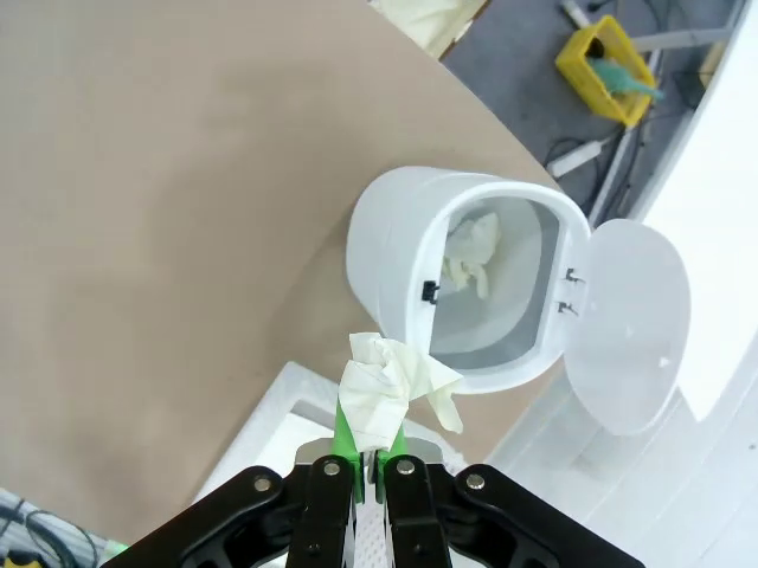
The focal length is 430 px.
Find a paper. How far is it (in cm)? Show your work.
Location: (469, 247)
Edges: (463, 287), (477, 220)
Size in pixels = √((477 − 463)² + (287 − 220)²) = 68 px
Actual size ≈ 5.8 cm
Distance = focal length × actual size ÷ size in pixels = 430 × 5.8 ÷ 68 = 36.7 cm
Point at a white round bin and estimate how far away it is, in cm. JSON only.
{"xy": [503, 337], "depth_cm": 31.5}
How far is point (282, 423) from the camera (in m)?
0.379
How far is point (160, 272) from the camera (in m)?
0.306
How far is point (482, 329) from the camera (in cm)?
33.7
